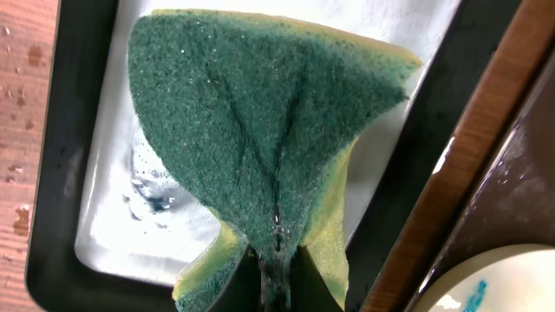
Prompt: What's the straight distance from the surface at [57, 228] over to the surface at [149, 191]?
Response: 50 mm

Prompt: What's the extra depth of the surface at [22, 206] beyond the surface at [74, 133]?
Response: 32 mm

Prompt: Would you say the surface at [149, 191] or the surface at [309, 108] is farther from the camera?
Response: The surface at [149, 191]

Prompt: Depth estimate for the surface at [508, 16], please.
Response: 140 mm

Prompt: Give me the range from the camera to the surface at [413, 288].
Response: 224 mm

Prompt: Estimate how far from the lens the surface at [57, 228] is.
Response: 154 mm

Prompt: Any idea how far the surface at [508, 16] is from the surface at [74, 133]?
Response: 229 mm

